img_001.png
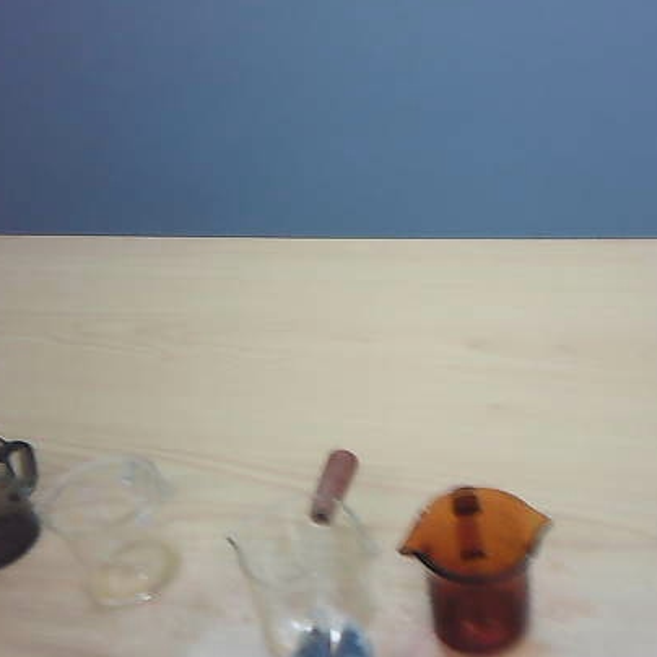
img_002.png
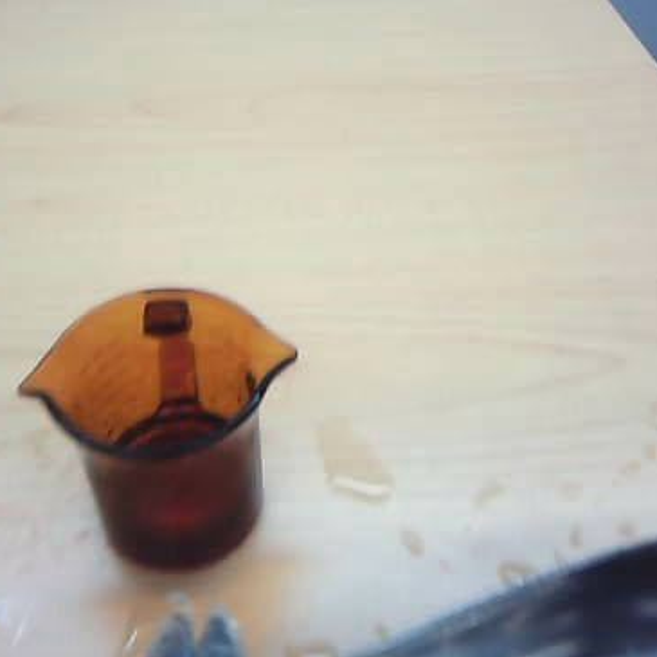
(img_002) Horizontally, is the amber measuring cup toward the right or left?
Left
